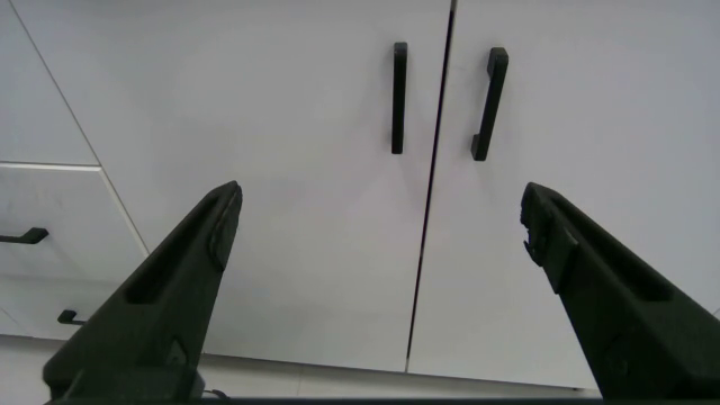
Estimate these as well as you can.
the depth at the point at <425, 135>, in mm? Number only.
398
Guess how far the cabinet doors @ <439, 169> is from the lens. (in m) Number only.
0.426
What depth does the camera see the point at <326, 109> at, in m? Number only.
0.383
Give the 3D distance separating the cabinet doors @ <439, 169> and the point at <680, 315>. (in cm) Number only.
36.0
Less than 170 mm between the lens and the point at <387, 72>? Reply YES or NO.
NO.
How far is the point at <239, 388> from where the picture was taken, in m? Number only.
0.722
